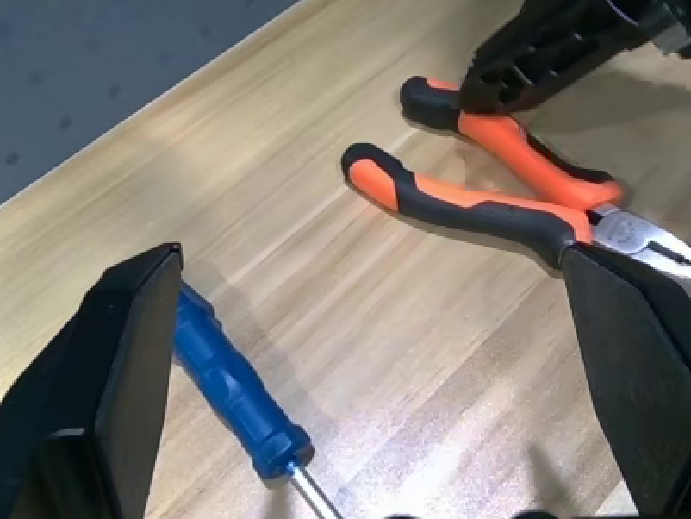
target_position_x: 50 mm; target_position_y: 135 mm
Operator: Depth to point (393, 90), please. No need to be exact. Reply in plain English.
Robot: Somewhere near 12 inches.
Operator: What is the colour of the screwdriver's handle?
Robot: Blue
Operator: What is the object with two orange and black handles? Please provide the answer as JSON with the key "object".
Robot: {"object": "pliers"}
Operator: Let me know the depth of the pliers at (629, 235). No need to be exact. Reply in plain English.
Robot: That's 9 inches.
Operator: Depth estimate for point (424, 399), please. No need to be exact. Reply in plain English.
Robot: Maybe 9 inches.
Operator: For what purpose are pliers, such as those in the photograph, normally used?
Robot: They are normally used for gripping, bending or cutting materials such as wire.
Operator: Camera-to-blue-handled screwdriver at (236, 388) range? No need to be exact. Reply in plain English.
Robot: Maybe 9 inches.
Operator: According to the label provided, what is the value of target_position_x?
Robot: The value of target_position_x is 50 mm.
